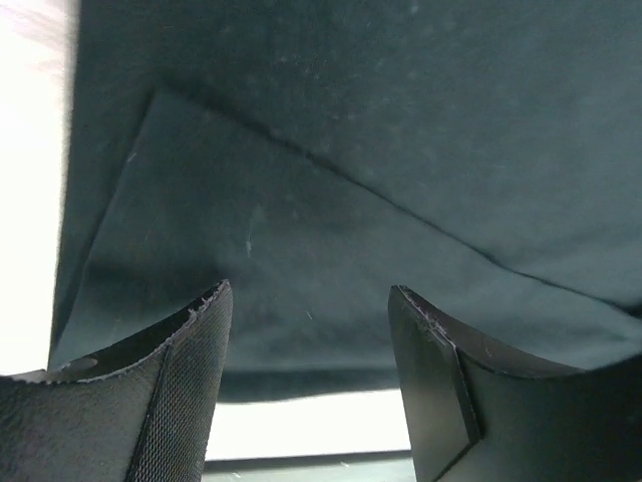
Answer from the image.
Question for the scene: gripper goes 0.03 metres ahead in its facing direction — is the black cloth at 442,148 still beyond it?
yes
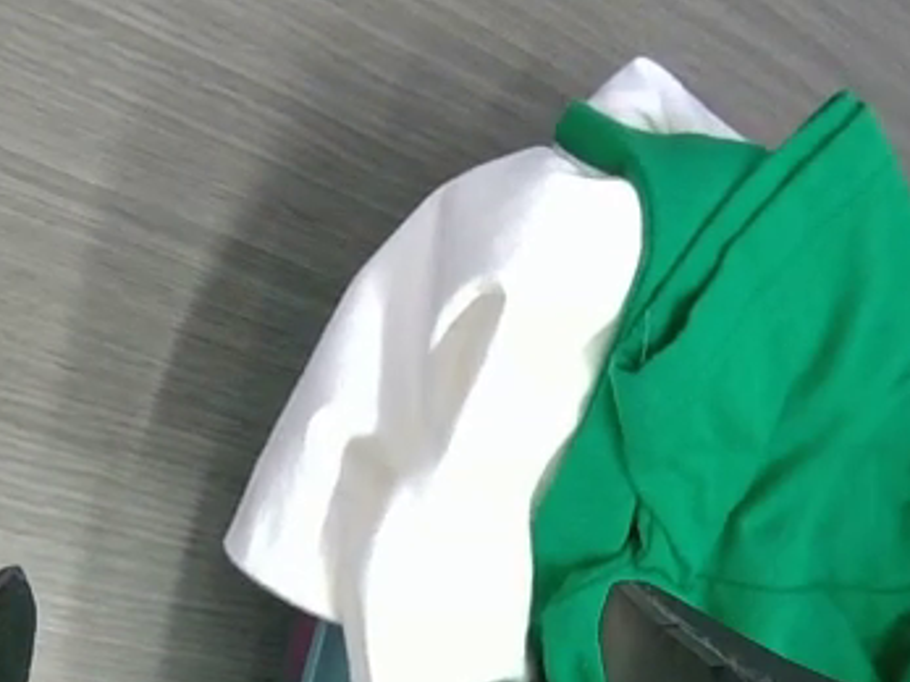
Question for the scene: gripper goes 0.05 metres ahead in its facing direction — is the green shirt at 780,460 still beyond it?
yes
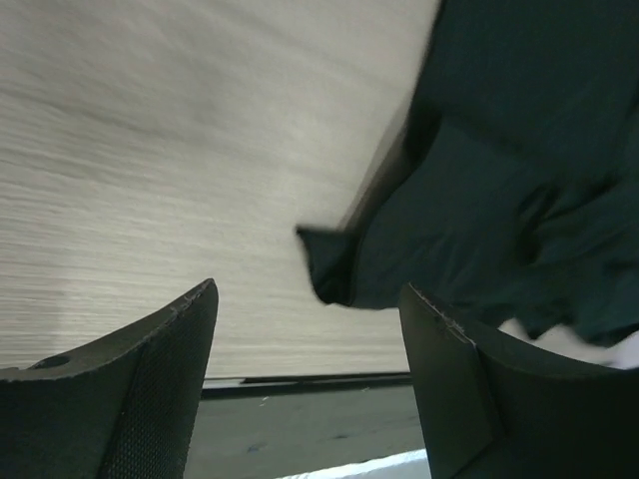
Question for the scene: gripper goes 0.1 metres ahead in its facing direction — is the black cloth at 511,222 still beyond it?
yes
